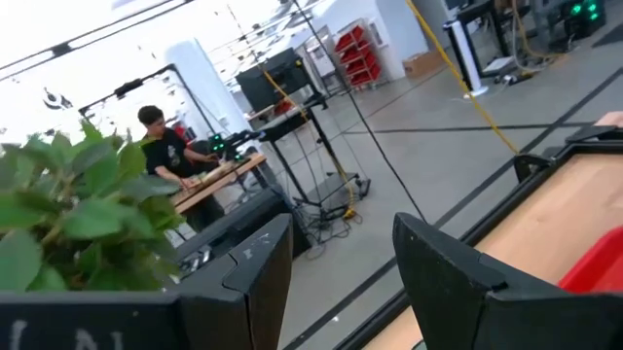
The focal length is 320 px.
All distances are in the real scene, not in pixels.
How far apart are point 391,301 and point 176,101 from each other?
3.406 metres

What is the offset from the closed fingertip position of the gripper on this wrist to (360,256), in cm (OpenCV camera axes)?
(31.7, 53.1, 211.1)

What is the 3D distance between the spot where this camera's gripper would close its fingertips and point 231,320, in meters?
0.062

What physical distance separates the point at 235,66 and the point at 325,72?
165.9cm

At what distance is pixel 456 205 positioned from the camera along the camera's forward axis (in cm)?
222.0

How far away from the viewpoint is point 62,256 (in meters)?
0.198

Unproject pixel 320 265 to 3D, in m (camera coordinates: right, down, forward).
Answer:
(0.049, 0.657, 2.358)

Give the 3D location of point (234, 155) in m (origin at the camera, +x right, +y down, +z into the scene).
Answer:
(-0.756, -0.218, 2.978)

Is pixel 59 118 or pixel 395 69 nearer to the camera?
pixel 59 118

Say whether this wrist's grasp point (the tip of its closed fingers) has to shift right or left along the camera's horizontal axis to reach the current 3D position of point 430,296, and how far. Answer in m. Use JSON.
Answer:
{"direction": "right", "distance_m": 0.019}

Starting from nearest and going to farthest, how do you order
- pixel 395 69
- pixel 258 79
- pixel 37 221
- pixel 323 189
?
pixel 37 221, pixel 258 79, pixel 323 189, pixel 395 69

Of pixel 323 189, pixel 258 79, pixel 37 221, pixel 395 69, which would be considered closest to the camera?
pixel 37 221

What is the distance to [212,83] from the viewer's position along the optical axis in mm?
4832

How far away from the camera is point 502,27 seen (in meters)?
4.249

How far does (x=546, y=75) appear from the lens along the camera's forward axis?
11.659 feet

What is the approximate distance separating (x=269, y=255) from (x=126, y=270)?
0.681ft

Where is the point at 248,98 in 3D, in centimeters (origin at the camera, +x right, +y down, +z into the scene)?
(-58.2, -70.6, 280.0)

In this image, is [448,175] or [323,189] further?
[323,189]

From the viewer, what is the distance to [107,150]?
0.236m

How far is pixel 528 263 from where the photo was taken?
0.474 metres

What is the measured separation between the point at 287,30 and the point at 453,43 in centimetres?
268.8

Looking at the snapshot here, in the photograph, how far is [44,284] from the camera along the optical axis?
0.564 ft

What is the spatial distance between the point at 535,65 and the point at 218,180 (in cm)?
405.6

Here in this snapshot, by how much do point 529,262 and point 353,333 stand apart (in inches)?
11.36

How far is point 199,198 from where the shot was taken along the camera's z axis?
264.7 centimetres

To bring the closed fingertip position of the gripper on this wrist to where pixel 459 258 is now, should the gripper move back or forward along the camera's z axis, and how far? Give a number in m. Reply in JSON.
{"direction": "back", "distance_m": 0.039}

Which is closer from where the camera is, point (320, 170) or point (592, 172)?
point (592, 172)
